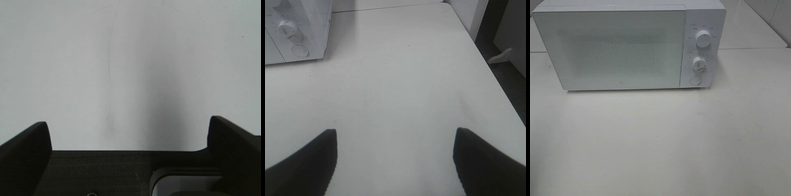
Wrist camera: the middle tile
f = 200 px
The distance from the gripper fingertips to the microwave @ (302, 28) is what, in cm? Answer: 41.3cm.
